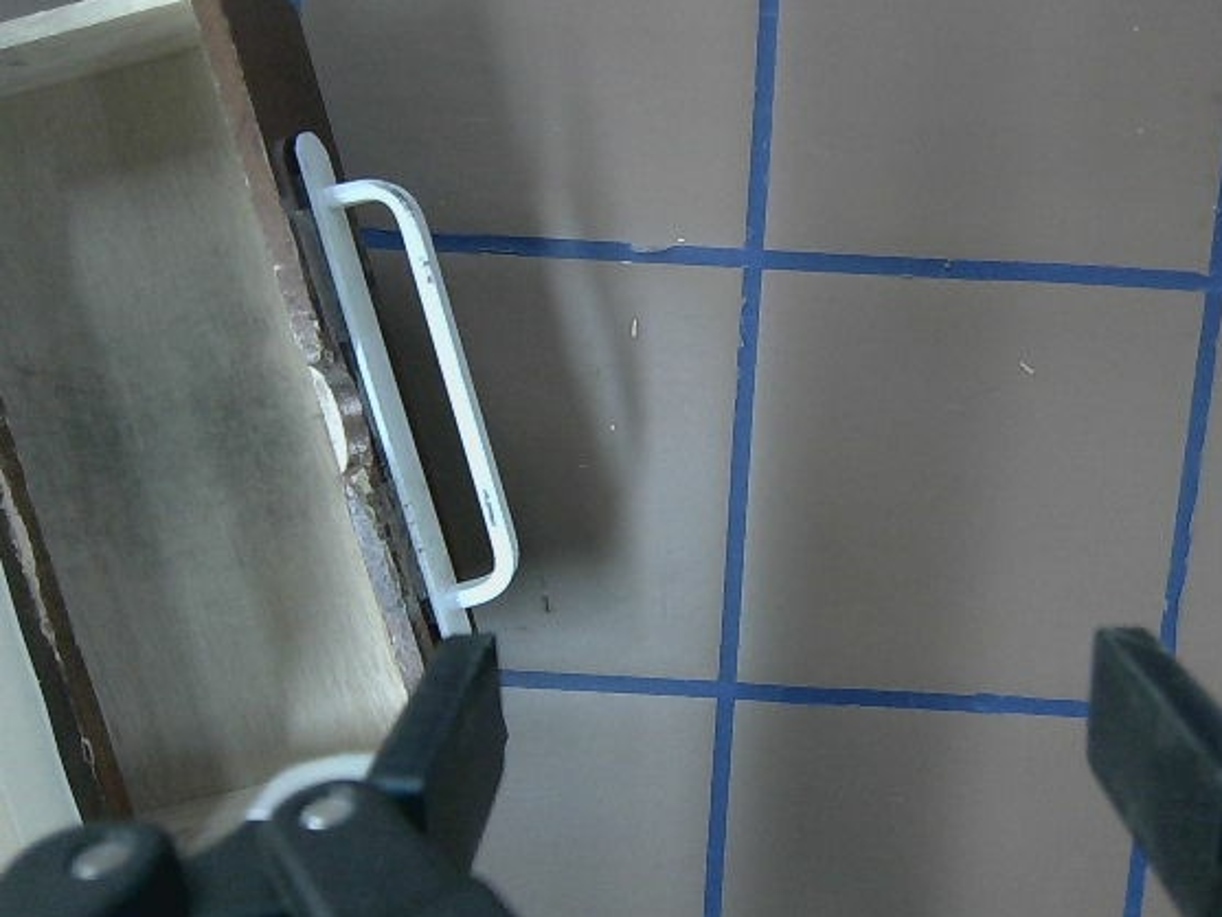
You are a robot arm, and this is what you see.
<question>Before I do anything, I need to know how wide the handle at (330, 196) is.</question>
<answer>Roughly 0.038 m.</answer>
<question>Estimate depth: the handle at (330, 196).</question>
<answer>Roughly 0.366 m.</answer>
<question>How long is the handle at (330, 196) in actual size?</question>
<answer>Roughly 0.160 m.</answer>
